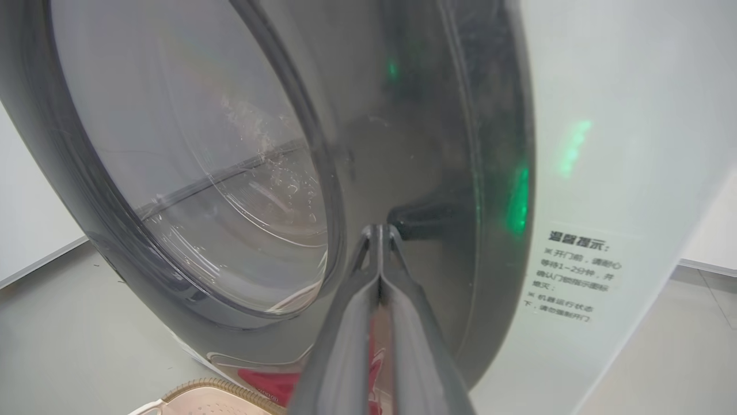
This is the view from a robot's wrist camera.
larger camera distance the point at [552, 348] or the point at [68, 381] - the point at [68, 381]
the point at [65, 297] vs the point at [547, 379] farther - the point at [65, 297]
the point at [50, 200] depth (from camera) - 76 centimeters
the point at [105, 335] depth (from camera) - 64 centimeters
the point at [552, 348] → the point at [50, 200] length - 119 centimeters
